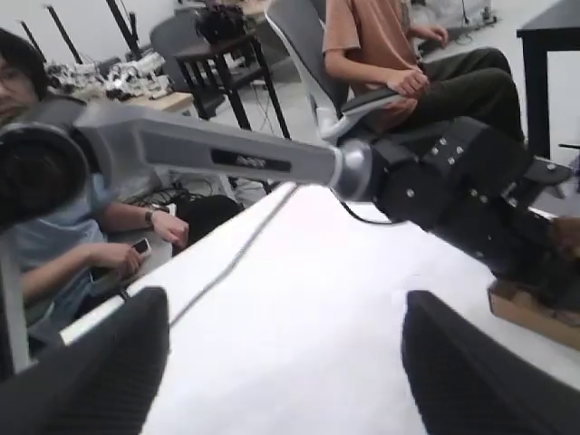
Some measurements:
Q: What distance separates the spot at pixel x=56, y=244 from the camera? A rough figure will do.
A: ~4ft
Q: What's the camera-distance offset of the spot at pixel x=150, y=244 beyond the spot at pixel x=301, y=236? A rough figure will do.
A: ~2ft
Q: From this vantage point, how far off is the spot at pixel x=171, y=240? A rough figure will do.
A: ~4ft
